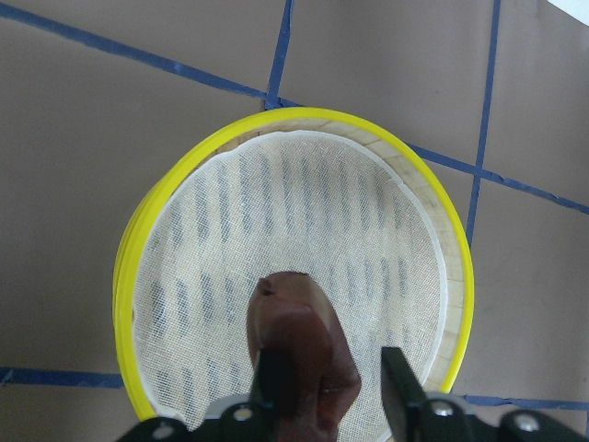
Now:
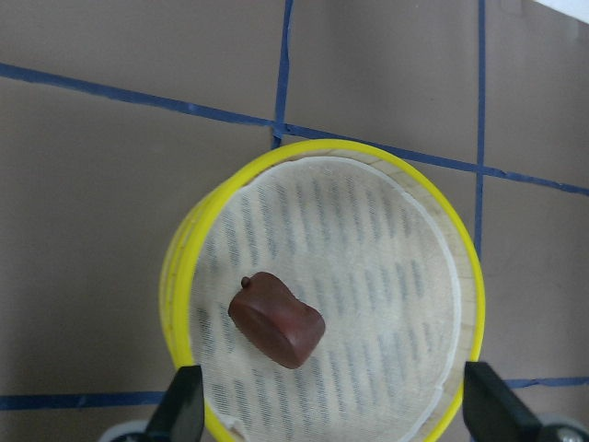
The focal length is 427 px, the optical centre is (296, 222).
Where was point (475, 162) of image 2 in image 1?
[473, 164]
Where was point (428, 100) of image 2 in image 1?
[432, 92]
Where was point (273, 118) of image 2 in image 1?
[267, 90]
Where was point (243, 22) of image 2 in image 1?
out of view
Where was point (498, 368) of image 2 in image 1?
[473, 382]
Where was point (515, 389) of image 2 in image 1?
[488, 406]
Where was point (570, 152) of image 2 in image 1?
[570, 166]
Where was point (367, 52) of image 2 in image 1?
[374, 32]
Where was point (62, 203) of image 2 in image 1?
[14, 153]
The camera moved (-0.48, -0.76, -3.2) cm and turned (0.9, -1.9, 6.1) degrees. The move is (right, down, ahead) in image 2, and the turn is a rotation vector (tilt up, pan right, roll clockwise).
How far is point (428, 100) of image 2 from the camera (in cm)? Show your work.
Match in image 1: (432, 92)
Lens distortion: small
With the camera's turn undone = (432, 92) rotated by (-0.9, 1.9, -6.1) degrees = (433, 83)
Disparity in y = 83 - 100 = -17 px
Pixels from centre = 83 - 222 = -139 px
Depth = (focal length × move down - pixels from centre × move ahead) / disparity = (427 × (-0.76) - (-139) × (-3.2)) / (-17) = (-324.52 - 444.8) / (-17) = -769.32 / (-17) = 45.3 cm
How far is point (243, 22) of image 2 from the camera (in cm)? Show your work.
Match in image 1: out of view, so can't triangulate
Estimated depth ≈ 38.9 cm
